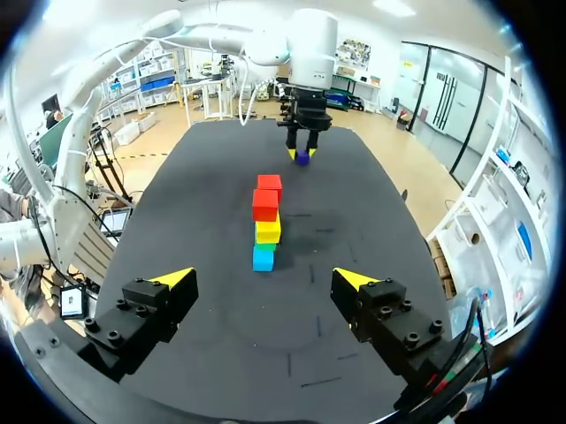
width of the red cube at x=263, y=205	0.031 m
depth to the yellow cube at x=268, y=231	0.235 m
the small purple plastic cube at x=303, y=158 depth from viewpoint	0.477 m
